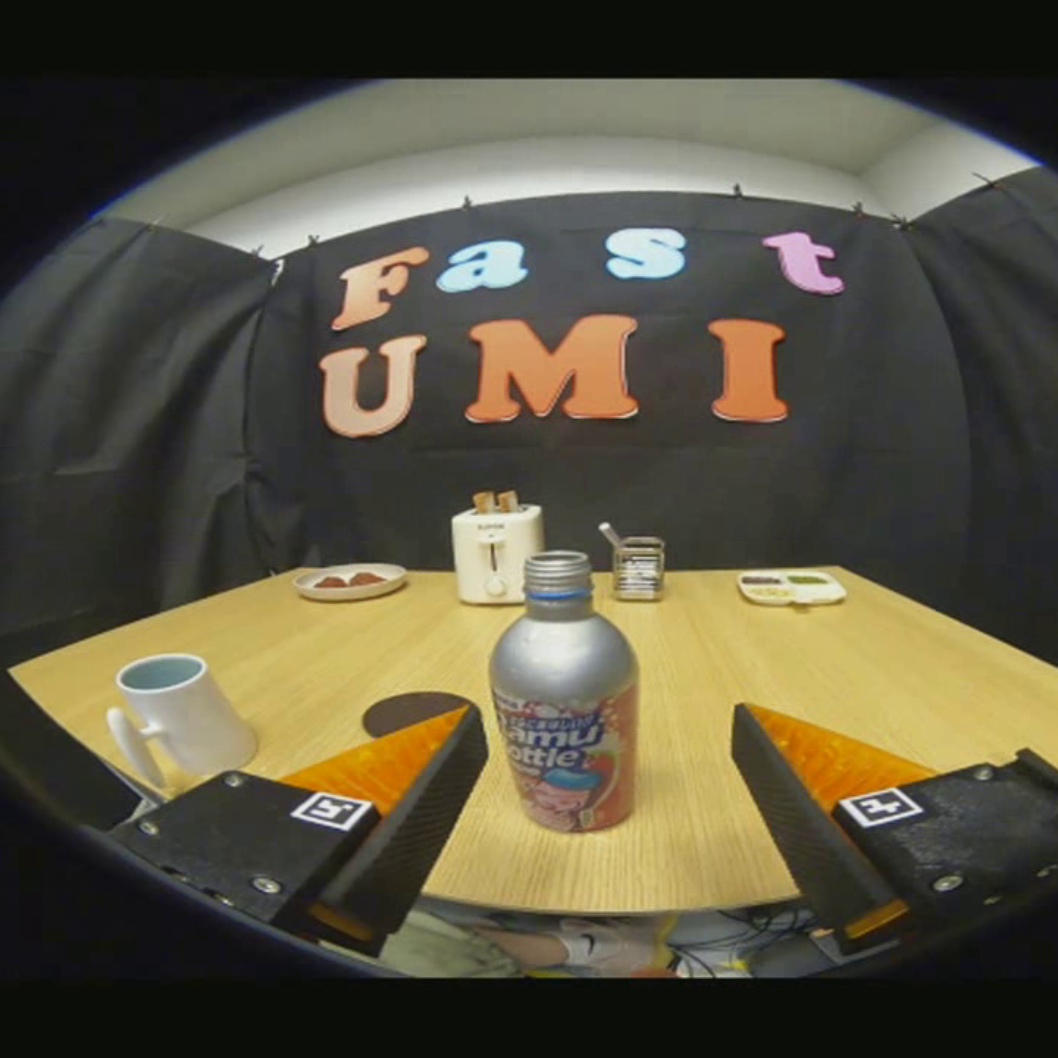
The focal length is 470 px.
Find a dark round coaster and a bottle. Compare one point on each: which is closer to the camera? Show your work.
Dark round coaster: at (416, 707), depth ~ 36.5 cm
Bottle: at (566, 673), depth ~ 19.4 cm
Comparison: 19.4 < 36.5
Answer: bottle
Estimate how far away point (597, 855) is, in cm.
19.1
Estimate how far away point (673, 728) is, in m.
0.343
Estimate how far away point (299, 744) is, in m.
0.273
